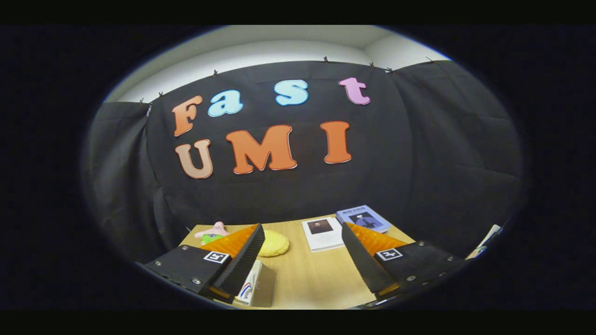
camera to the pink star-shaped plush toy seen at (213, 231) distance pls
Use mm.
Depth: 697 millimetres.
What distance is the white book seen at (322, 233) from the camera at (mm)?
Maybe 709 millimetres.
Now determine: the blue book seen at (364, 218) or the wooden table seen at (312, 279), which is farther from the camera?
The blue book, by depth.
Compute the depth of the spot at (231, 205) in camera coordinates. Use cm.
It's roughly 90.3 centimetres from the lens.
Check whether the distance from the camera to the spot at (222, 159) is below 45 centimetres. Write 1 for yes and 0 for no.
0
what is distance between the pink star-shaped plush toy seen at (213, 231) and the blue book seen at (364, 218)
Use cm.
I get 82.8 centimetres.
